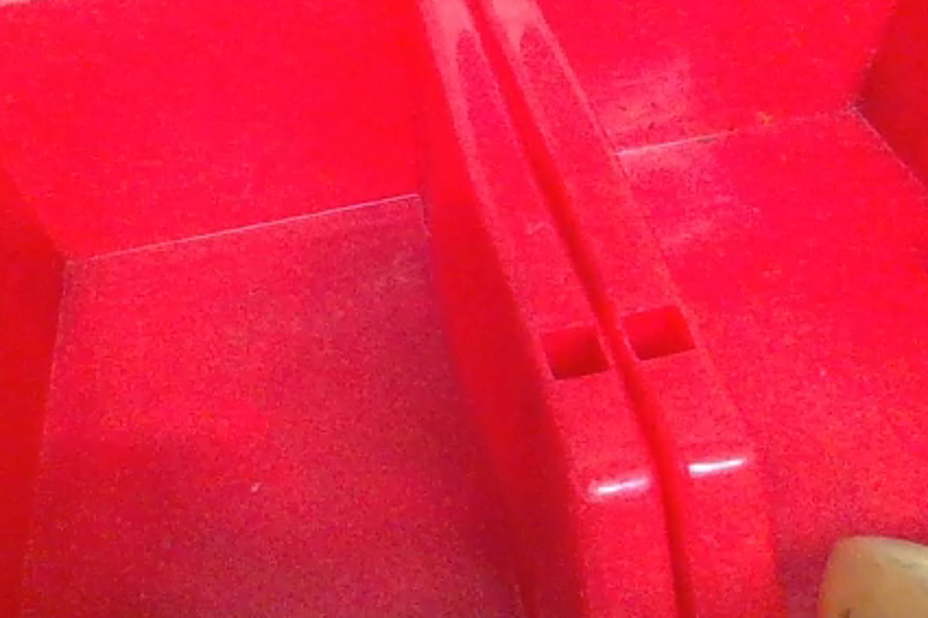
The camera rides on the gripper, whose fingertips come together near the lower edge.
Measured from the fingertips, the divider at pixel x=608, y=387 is 1.3 inches away.
